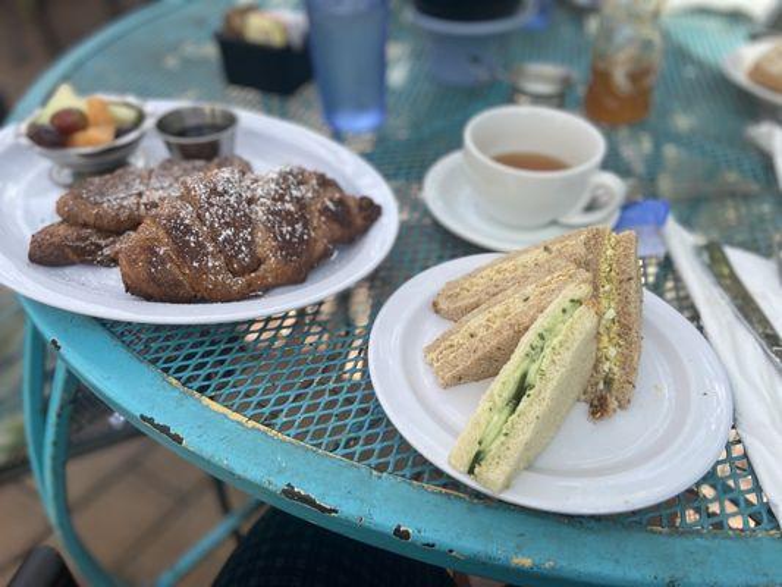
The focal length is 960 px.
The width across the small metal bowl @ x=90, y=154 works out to 8.5cm.
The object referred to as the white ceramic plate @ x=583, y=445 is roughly 21.7cm long.
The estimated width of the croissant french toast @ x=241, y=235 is 8.6cm.
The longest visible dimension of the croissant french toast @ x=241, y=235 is 17.6cm.
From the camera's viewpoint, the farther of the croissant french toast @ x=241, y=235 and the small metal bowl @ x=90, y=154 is the small metal bowl.
